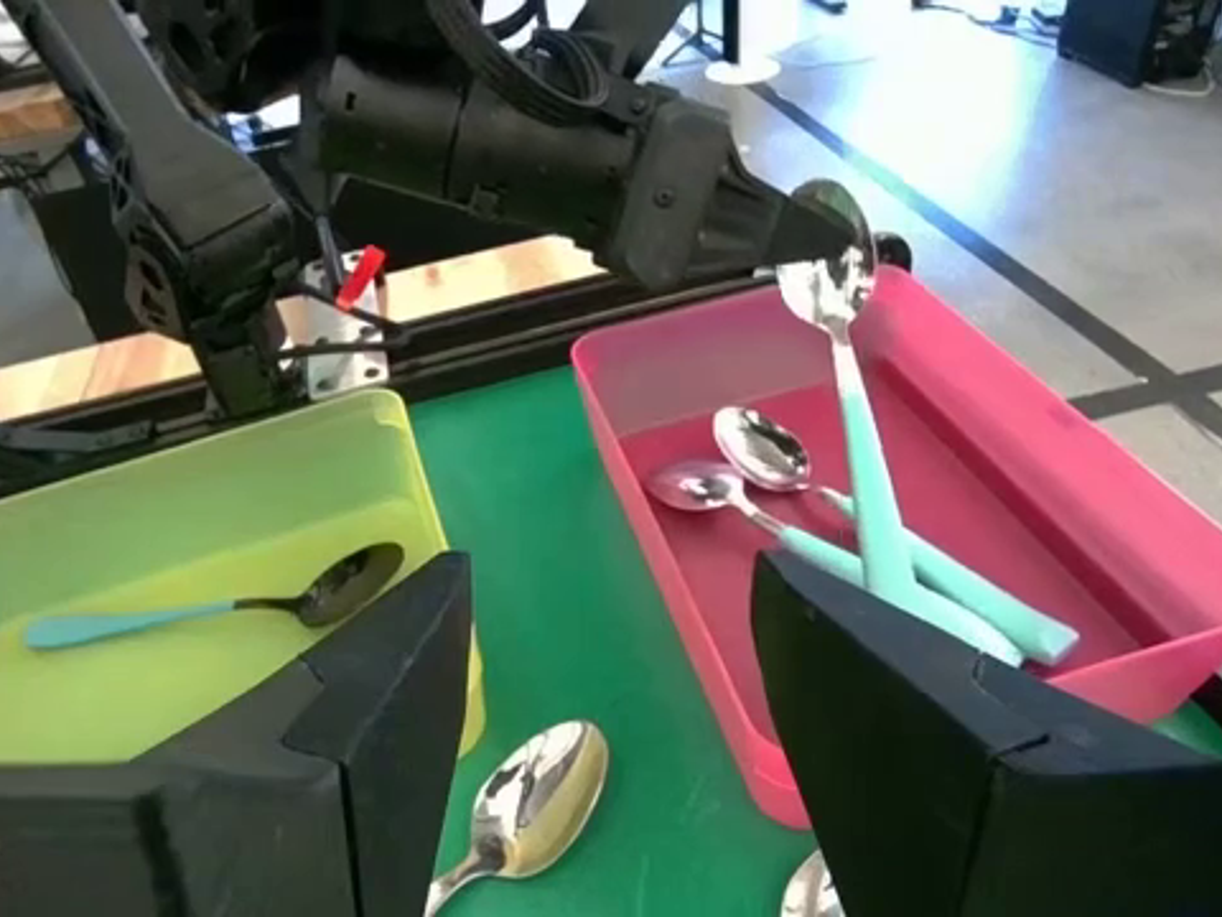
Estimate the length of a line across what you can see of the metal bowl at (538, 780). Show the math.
Real size ≈ 3.6 cm
Edges: (477, 794), (559, 860)
Size in the image = √((559 − 477)² + (860 − 794)²) = 105 px
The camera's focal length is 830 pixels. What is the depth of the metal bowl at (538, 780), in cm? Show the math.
Depth = focal length × real size / size in the image = 830 × 3.6 / 105 = 28.5 cm
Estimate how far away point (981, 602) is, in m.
0.331
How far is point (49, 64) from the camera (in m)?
0.406
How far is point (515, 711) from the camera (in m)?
0.349
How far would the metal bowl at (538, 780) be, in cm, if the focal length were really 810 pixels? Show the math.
Depth = focal length × real size / size in the image = 810 × 3.6 / 105 = 27.8 cm
